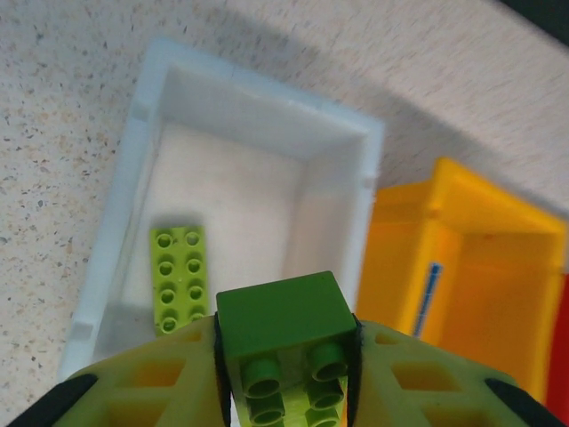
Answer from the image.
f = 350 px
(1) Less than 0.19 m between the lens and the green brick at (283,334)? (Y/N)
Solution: Y
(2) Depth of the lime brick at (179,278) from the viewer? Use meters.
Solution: 0.204
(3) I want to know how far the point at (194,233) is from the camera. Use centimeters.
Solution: 20.7
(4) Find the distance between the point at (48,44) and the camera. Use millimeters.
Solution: 199
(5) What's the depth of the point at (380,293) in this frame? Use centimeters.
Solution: 20.5
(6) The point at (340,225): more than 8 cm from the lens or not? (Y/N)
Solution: Y
